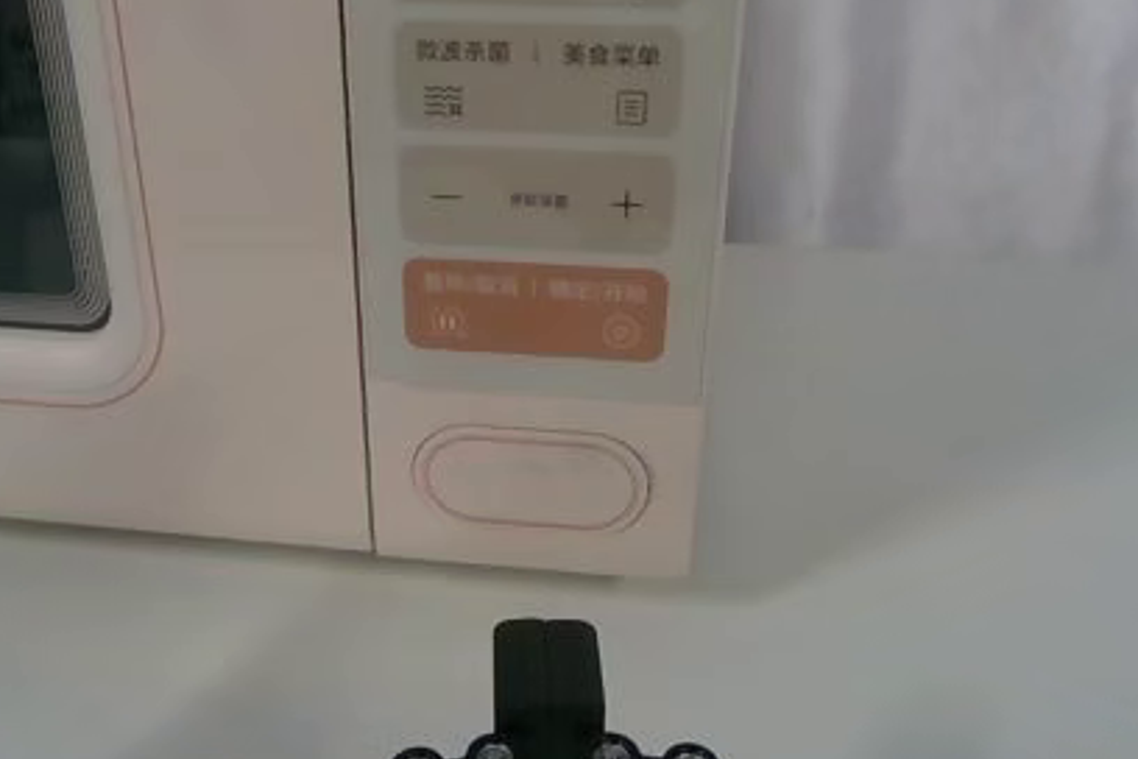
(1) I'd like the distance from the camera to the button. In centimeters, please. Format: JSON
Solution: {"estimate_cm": 26.5}
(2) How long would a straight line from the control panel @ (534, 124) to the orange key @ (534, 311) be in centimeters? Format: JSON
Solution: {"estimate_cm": 4.3}
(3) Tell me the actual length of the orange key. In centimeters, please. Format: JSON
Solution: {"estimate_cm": 5.9}
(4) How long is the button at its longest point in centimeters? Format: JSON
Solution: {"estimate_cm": 5.8}
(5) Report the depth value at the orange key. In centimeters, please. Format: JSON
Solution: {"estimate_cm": 24.4}
